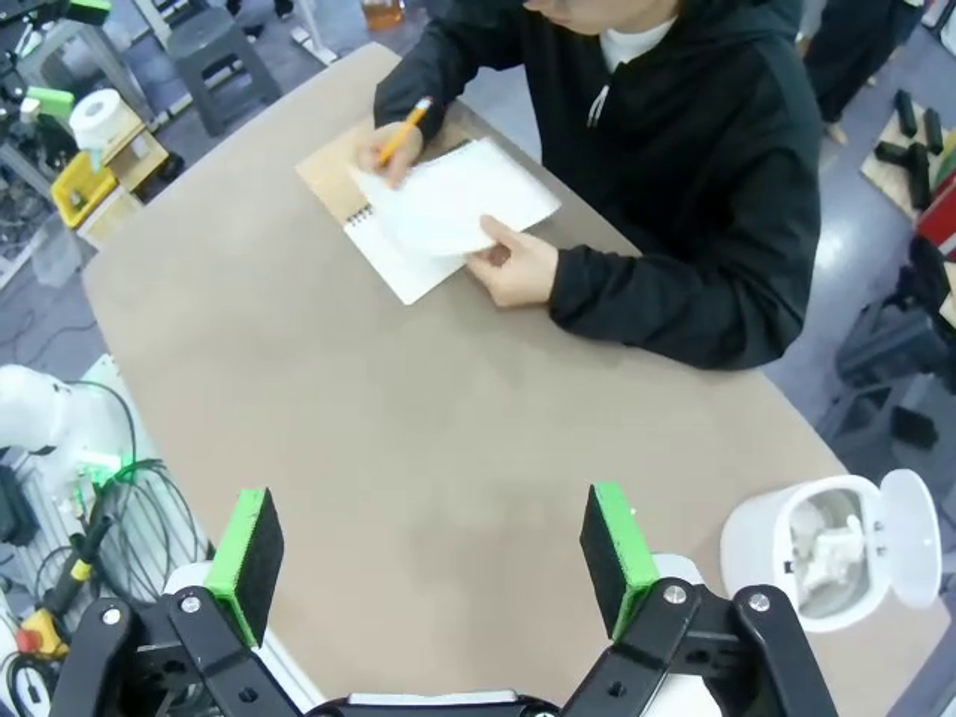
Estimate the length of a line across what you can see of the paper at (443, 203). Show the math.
Actual size ≈ 20.0 cm
Opposite edges: (379, 219), (537, 182)
Size in pixels = sqrt((537 - 379)^2 + (219 - 182)^2) = 162 px
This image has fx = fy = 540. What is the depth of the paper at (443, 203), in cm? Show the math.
Depth = focal length * actual size / size in pixels = 540 * 20.0 / 162 = 66.7 cm
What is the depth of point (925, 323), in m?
1.030
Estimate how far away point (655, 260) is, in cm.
53.4
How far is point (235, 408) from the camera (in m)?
0.589
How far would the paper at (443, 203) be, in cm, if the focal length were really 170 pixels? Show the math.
Depth = focal length * actual size / size in pixels = 170 * 20.0 / 162 = 21.0 cm
